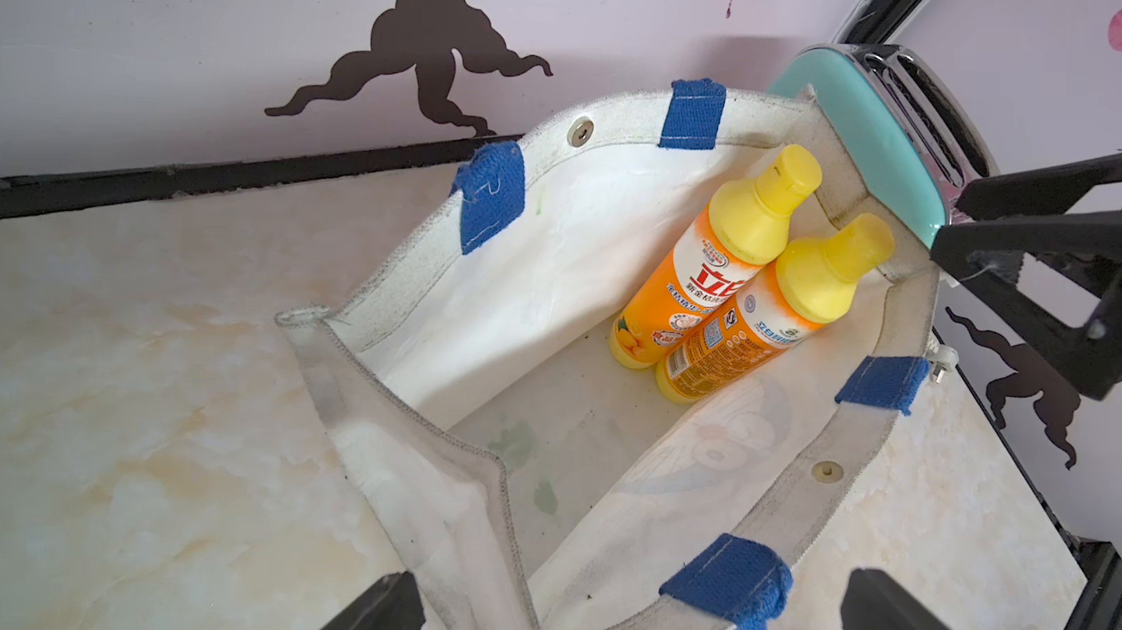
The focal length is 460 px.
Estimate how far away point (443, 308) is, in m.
0.210
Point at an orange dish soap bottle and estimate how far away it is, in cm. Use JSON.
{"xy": [796, 296], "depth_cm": 28.5}
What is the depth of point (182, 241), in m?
0.339
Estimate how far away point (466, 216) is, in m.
0.177
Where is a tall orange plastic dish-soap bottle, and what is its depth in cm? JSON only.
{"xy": [736, 236], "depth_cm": 28.0}
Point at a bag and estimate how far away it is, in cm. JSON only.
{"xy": [495, 391], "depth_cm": 37.6}
